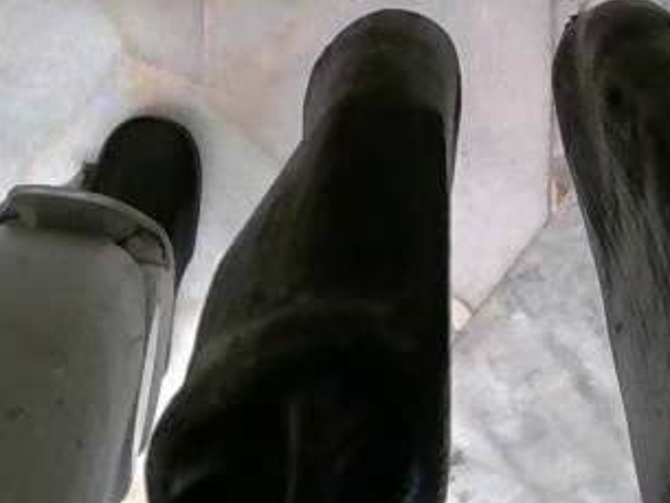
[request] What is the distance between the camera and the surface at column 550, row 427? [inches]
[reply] It's about 29.5 inches away.
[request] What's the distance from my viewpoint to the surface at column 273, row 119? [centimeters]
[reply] About 62.3 centimeters from the camera.
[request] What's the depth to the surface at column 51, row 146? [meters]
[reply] Somewhere near 0.617 meters.
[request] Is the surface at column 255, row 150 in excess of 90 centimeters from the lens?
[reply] no
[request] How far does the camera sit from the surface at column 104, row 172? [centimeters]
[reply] Roughly 59.9 centimeters.
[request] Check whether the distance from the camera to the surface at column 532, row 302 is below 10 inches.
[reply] no
